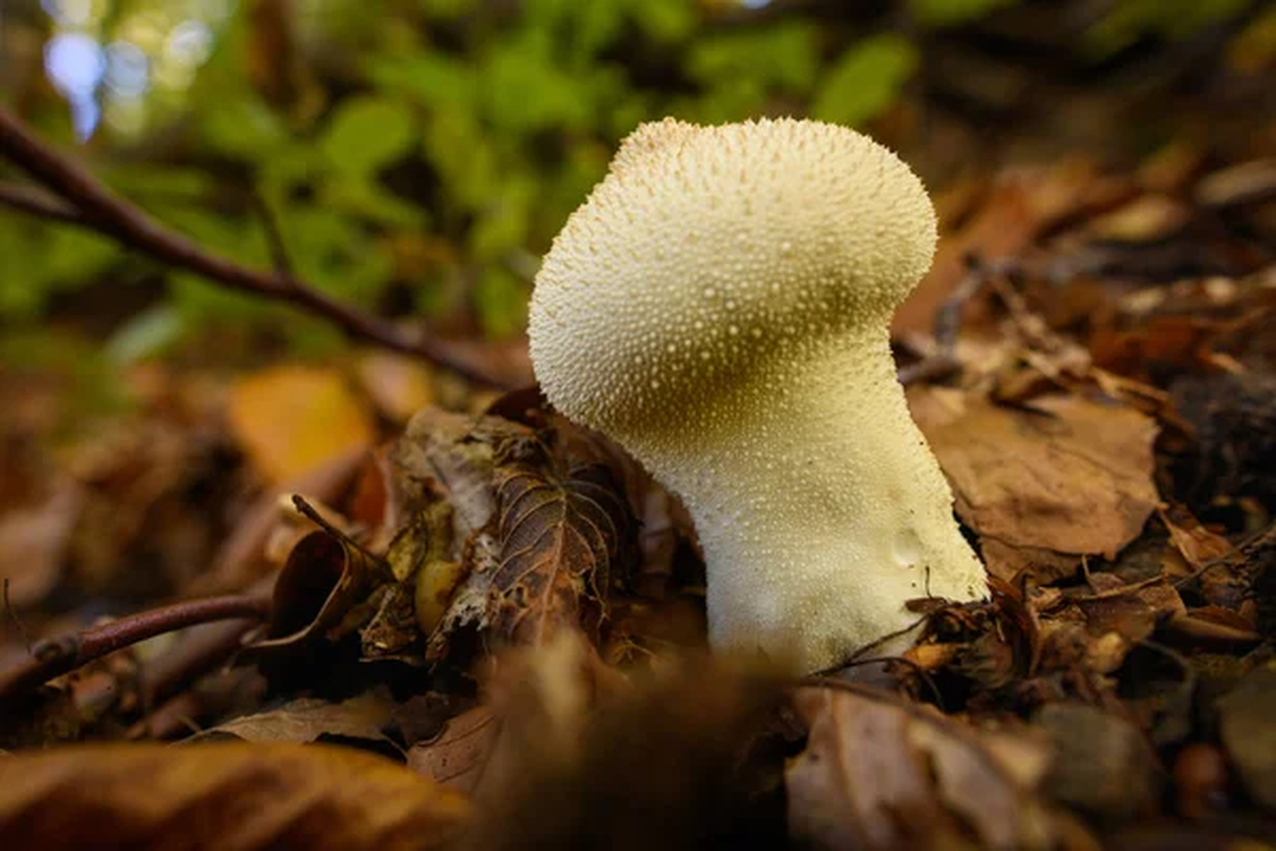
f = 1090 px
### From where the camera stands, is the dry brown leaf at 1045,477 or the puffball mushroom at 764,371 closer?
The puffball mushroom.

### Find the distance between the mushroom stem and the camera.
12.2 centimeters.

### The spot at 217,688 closer than the spiny mushroom cap at 722,264? (Y/N)
N.

### How much is the distance from the puffball mushroom at 764,371 to the mushroom stem at 813,503?
1.7 centimeters.

### How far back from the lens is the spot at 775,460?
12.1 centimeters.

### How long would a straight line from the spiny mushroom cap at 722,264 to the dry brown leaf at 1045,477 be?
6.0 centimeters.

### Depth of the spot at 802,290 from the viewer?
10.9 centimeters.

### distance from camera to the spot at 566,339?
11.5 centimeters.

